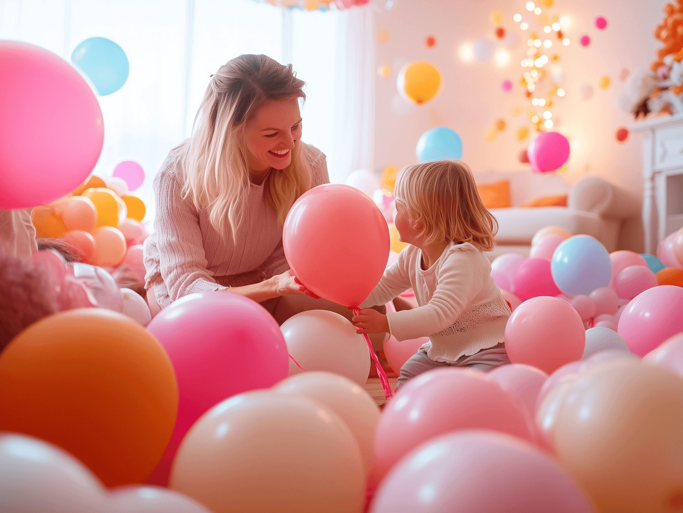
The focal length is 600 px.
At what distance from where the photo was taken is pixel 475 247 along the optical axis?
1.48m

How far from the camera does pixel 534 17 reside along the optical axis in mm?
5031

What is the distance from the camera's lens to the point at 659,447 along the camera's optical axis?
1.89ft

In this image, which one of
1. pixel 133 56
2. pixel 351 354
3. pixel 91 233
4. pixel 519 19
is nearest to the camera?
pixel 351 354

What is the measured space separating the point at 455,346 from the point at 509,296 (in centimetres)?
70

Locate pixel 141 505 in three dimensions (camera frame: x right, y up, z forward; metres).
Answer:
(-0.15, -0.19, 0.46)

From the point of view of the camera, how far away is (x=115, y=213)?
2916 millimetres

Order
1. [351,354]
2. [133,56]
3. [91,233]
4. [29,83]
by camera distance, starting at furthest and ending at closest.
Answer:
[133,56]
[91,233]
[351,354]
[29,83]

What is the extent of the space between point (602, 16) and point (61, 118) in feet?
15.5

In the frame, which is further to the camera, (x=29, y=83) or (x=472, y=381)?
(x=29, y=83)

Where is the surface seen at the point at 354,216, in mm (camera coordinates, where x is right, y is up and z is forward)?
(25, 78, 1163)

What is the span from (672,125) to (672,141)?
0.31ft

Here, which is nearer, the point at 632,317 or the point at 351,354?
the point at 351,354

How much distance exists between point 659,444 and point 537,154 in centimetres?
370

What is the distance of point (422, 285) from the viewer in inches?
62.0

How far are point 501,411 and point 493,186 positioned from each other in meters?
4.20

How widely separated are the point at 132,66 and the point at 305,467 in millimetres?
4369

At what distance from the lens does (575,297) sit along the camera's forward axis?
79.4 inches

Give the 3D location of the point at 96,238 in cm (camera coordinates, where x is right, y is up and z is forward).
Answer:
(-107, 8, 259)

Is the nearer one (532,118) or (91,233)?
(91,233)

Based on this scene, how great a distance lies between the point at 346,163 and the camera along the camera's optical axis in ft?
17.4

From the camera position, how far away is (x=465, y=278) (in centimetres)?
140

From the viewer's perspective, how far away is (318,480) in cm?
54
